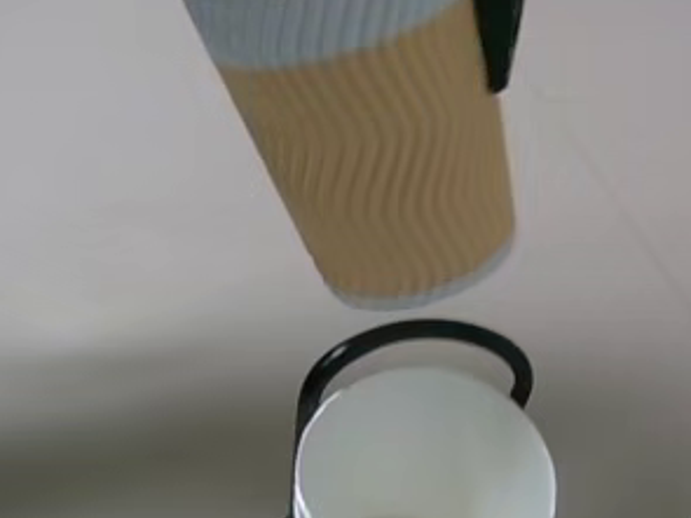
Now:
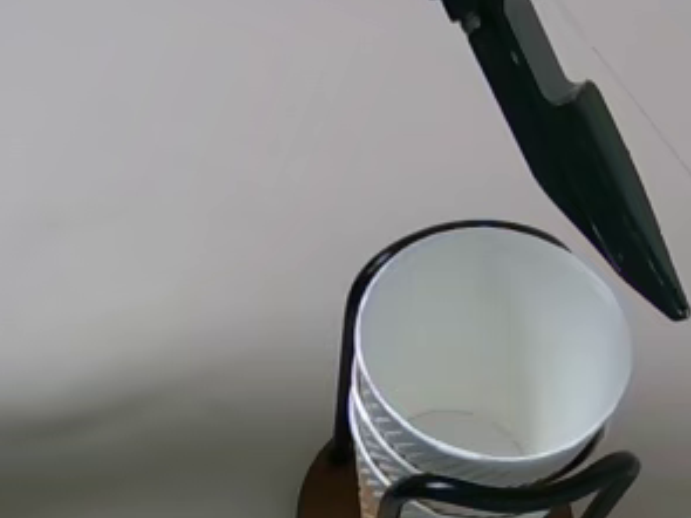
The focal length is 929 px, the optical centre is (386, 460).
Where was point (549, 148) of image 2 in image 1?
moved
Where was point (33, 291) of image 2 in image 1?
[7, 349]
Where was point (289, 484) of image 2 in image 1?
out of view
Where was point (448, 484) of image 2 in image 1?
out of view
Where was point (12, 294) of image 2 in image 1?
out of view
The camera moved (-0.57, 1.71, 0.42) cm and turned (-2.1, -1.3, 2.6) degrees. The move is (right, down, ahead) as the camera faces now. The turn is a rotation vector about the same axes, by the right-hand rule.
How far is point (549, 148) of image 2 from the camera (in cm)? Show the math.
Same point in image 1: it moved, so can't triangulate
Depth ≈ 19.3 cm
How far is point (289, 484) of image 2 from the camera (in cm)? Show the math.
Same point in image 1: out of view, so can't triangulate
Depth ≈ 34.9 cm
